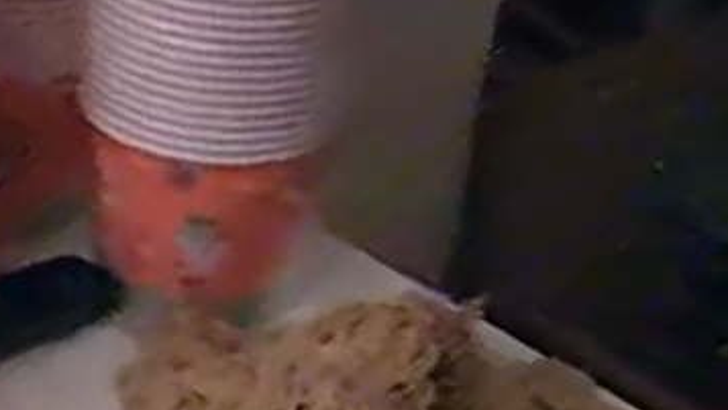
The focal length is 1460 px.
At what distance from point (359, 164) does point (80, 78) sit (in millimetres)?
223

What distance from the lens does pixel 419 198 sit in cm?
103.9

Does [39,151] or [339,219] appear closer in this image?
[39,151]

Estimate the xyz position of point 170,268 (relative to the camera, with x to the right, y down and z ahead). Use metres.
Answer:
(-0.127, 0.041, 0.950)

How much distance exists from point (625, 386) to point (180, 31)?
0.41m

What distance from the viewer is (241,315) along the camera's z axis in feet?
3.14

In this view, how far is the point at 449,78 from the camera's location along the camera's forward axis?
92.3cm

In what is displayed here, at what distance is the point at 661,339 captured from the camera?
101.7 centimetres

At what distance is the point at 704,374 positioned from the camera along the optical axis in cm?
103.1

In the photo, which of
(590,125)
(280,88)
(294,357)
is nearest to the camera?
(294,357)

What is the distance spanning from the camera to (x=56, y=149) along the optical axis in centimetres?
92.5

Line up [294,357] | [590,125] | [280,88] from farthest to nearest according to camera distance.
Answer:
[280,88]
[590,125]
[294,357]

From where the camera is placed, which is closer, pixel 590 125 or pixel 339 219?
pixel 590 125

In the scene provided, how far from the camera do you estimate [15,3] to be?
88.7cm

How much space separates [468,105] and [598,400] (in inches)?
8.58

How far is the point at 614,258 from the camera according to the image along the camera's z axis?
0.98 m

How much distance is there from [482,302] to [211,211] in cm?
24.5

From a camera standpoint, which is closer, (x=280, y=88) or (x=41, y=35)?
(x=41, y=35)

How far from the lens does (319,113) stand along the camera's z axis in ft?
3.37

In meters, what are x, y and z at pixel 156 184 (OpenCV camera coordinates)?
(-0.134, -0.013, 0.935)

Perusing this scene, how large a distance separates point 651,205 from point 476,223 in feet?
0.48

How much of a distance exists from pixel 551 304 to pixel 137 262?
0.975ft

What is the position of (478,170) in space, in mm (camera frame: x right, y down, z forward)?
(76, -23, 983)
